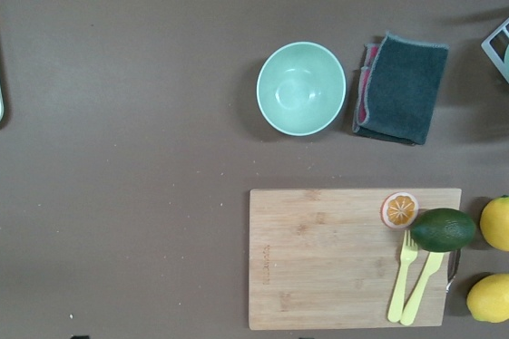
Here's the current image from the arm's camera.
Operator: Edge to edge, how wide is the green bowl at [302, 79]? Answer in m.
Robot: 0.118 metres
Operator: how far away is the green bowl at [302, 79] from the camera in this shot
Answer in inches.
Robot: 19.7 inches
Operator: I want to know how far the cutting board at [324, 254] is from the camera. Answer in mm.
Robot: 565 millimetres
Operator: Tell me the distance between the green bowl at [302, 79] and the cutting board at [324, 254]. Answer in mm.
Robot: 270 millimetres
